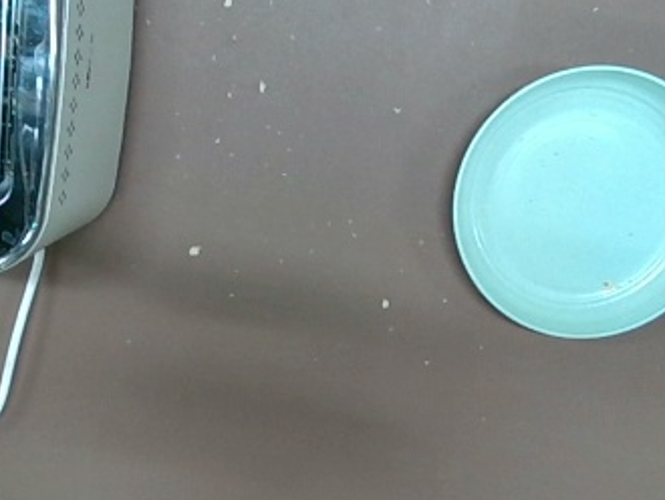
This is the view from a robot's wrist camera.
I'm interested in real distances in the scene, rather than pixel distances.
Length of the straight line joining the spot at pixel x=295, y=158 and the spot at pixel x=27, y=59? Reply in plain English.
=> The distance separating the spot at pixel x=295, y=158 and the spot at pixel x=27, y=59 is roughly 235mm.
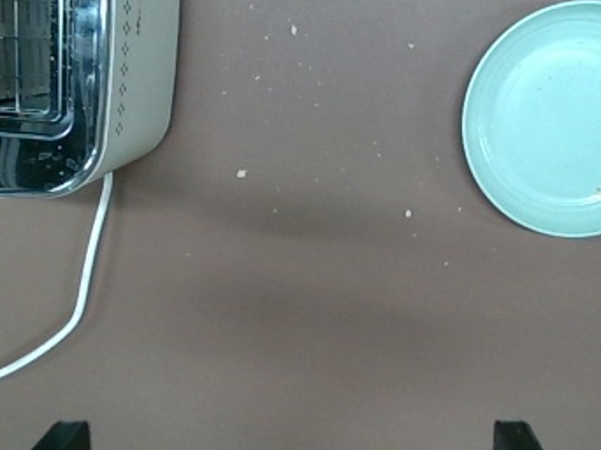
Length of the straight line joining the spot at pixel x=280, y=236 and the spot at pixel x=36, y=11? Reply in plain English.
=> The distance separating the spot at pixel x=280, y=236 and the spot at pixel x=36, y=11 is roughly 273mm.
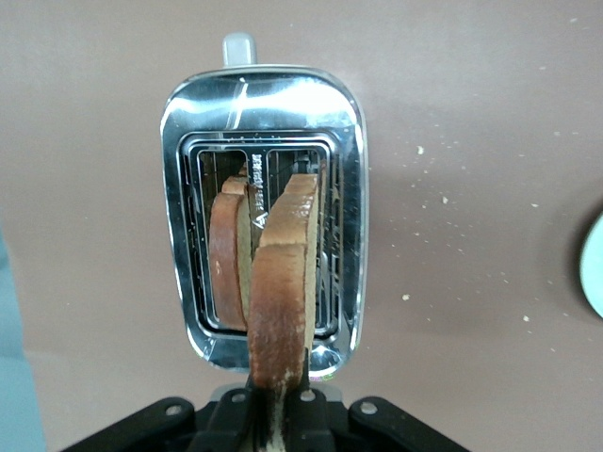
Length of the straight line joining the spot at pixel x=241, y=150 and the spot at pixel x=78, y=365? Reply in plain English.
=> The distance separating the spot at pixel x=241, y=150 and the spot at pixel x=78, y=365 is roughly 533mm.
